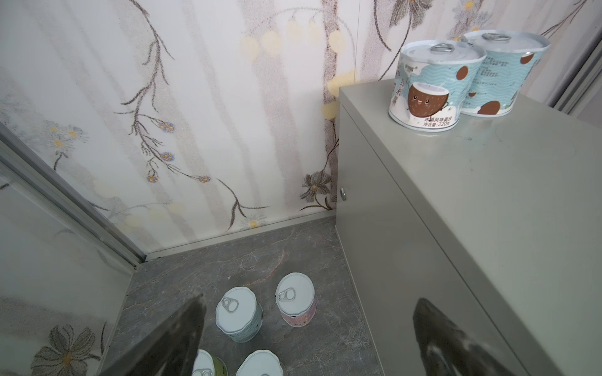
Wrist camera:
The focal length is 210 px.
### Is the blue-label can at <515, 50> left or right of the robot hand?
Aligning the TCP with the blue-label can at <515, 50> requires a shift to the right.

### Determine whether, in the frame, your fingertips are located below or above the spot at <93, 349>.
In the frame, the fingertips are above the spot at <93, 349>.

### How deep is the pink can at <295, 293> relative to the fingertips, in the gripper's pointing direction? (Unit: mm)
The pink can at <295, 293> lies ahead of the gripper tips, along the gripper axis, by 210 millimeters.

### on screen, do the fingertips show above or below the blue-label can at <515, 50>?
The fingertips appear below the blue-label can at <515, 50> in the image.

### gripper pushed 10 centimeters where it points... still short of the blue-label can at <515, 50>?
Yes.

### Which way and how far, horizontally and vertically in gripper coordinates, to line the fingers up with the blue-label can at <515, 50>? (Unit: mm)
Aligning the claw with the blue-label can at <515, 50> in the tool frame takes 201 millimeters right and 106 millimeters up.

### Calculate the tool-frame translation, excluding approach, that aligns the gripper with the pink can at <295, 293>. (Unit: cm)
Aligning the claw with the pink can at <295, 293> in gripper coordinates takes 2.0 centimeters left and 26.2 centimeters down.

